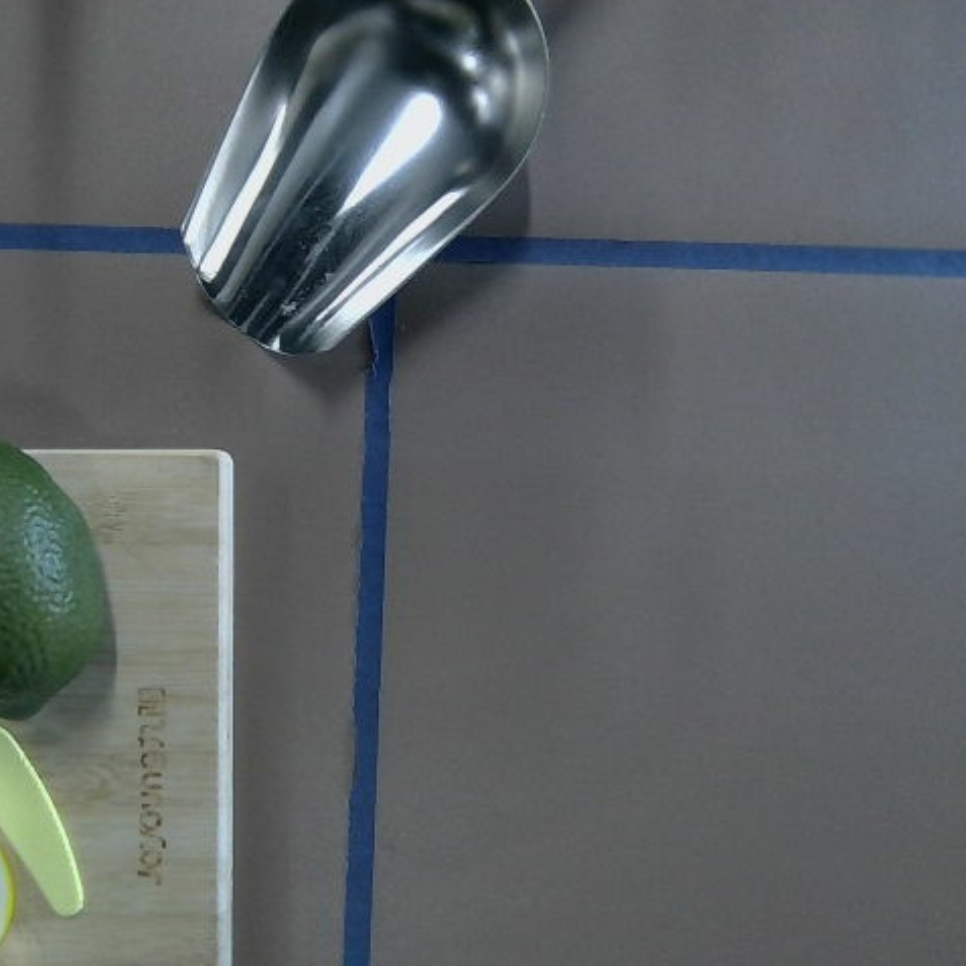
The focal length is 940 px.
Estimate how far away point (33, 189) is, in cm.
36.1
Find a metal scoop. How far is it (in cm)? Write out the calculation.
Location: (385, 116)
Edges: (244, 95), (476, 211)
Apparent size = √((476 - 244)² + (211 - 95)²) = 259 px
Physical size ≈ 9.1 cm
Distance from the camera = focal length × physical size / apparent size = 940 × 9.1 / 259 = 33.0 cm
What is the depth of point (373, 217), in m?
0.333
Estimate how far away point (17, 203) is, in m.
0.361
